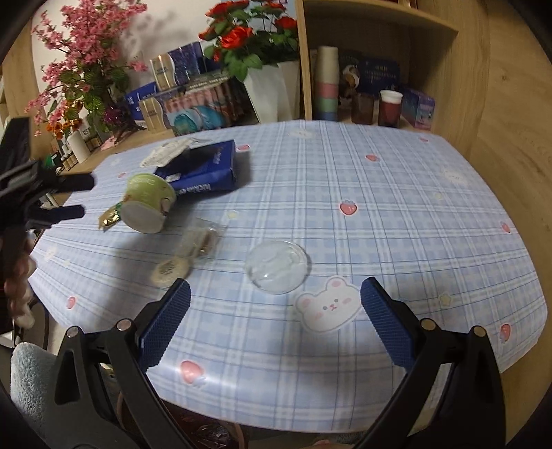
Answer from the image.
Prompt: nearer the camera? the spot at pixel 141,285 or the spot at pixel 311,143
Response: The spot at pixel 141,285.

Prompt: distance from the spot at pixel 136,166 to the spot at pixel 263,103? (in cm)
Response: 38.9 centimetres.

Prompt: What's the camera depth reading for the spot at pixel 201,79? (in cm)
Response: 60.0 centimetres.

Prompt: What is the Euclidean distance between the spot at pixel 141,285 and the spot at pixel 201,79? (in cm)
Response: 70.3 centimetres.

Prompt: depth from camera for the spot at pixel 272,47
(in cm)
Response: 38.9 centimetres.

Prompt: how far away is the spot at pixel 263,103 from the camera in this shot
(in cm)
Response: 51.5 centimetres.

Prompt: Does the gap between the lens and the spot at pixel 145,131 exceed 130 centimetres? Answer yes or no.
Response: No.

